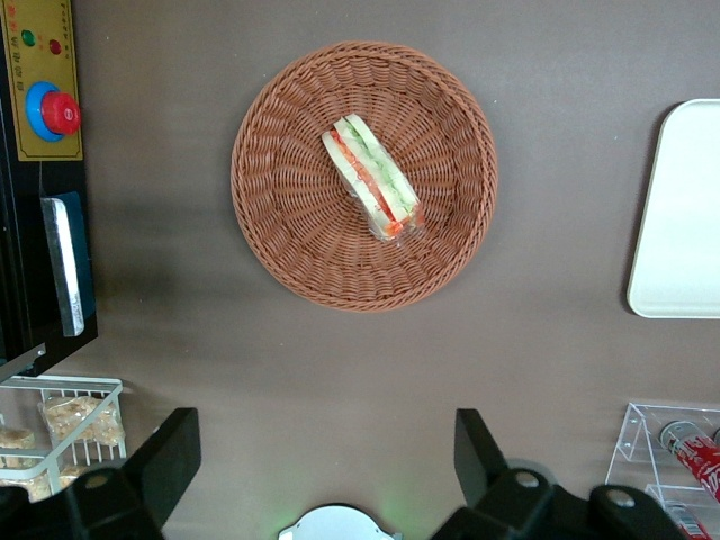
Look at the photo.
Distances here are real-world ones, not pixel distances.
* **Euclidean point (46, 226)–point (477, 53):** 20 in
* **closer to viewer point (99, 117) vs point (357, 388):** point (99, 117)
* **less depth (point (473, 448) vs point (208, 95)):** point (473, 448)
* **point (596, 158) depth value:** 20 in
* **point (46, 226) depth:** 18 in
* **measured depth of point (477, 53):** 19 in
